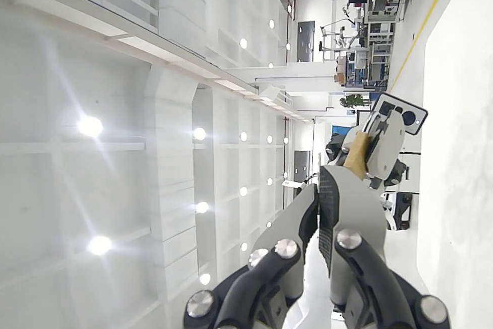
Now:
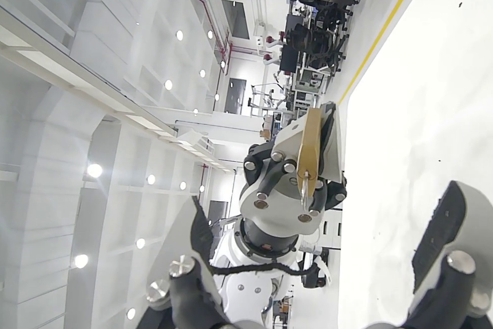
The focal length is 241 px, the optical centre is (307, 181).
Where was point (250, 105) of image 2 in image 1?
[321, 49]
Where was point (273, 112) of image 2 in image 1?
[346, 53]
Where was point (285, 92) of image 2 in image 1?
[358, 27]
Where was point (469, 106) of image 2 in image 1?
out of view
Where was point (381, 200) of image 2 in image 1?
[458, 153]
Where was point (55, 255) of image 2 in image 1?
[183, 205]
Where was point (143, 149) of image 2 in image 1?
[232, 110]
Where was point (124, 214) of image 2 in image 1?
[226, 169]
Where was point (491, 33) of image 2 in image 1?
out of view
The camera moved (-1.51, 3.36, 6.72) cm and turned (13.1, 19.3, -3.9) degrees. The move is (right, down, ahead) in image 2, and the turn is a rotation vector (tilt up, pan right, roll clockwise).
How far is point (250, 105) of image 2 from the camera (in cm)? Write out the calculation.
Match in image 1: (321, 49)
Lens distortion: small
Without the rotation = (321, 49) rotated by (-13.1, -19.3, 3.9) degrees = (247, 110)
Shift in y = 110 - 105 = 5 px, too small to triangulate
Depth by eye ≈ 598.1 cm
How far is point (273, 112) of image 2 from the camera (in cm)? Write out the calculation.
Match in image 1: (346, 53)
Lens distortion: small
Without the rotation = (346, 53) rotated by (-13.1, -19.3, 3.9) degrees = (270, 117)
Shift in y = 117 - 112 = 5 px, too small to triangulate
Depth by eye ≈ 611.3 cm
